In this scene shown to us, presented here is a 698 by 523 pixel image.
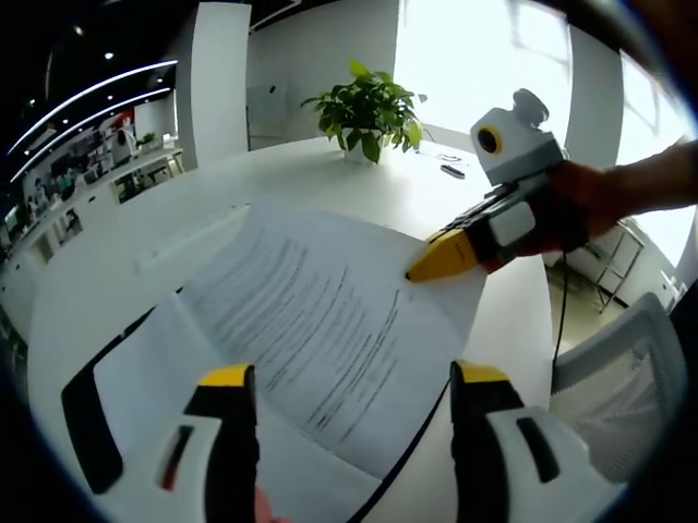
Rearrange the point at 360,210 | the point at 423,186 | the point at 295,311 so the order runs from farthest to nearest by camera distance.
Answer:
the point at 423,186 → the point at 360,210 → the point at 295,311

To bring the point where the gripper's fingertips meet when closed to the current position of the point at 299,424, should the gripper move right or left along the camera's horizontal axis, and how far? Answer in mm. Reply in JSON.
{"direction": "left", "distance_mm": 44}

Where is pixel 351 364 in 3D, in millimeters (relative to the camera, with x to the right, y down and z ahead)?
(-1, 86, 180)

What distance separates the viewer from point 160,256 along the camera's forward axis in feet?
0.98

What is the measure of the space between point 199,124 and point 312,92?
1389 millimetres

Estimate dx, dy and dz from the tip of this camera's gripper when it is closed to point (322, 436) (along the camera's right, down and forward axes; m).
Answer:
(-0.026, 0.071, 0.018)

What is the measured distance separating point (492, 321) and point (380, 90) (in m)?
0.71

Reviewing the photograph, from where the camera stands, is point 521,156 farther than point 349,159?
No

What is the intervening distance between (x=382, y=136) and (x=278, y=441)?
784 millimetres

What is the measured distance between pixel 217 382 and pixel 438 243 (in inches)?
5.68

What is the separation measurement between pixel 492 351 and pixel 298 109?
312.1cm

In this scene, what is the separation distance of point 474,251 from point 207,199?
1.907 ft

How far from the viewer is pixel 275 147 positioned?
1001mm

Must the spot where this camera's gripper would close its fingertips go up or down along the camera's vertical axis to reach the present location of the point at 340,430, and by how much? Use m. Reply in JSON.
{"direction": "down", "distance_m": 0.068}

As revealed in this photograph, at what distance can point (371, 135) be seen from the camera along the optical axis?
62.0cm

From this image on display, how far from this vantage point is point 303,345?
0.637 feet

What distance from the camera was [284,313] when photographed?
0.22 m

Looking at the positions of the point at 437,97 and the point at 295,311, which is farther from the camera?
the point at 437,97

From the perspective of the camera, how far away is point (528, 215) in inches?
4.52

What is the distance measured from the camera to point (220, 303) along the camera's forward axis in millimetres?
222

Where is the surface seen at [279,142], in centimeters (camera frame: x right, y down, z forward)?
(-102.3, -169.1, 281.8)

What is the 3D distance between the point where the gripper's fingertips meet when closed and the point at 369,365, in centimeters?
6.9

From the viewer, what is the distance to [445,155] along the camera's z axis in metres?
1.13

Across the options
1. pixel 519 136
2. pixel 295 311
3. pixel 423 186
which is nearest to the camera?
pixel 519 136

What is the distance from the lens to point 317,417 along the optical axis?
0.14 metres

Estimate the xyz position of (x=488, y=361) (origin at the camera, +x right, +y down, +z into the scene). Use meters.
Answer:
(0.143, 0.105, 0.196)
